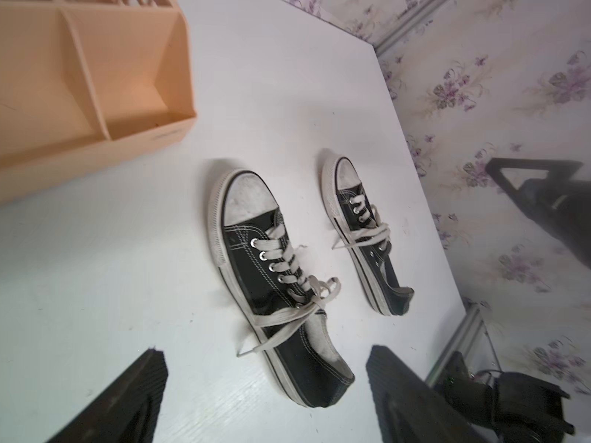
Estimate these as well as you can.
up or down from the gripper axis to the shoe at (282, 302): down
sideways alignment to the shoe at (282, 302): 14 mm to the right
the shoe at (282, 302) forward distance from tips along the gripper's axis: 141 mm
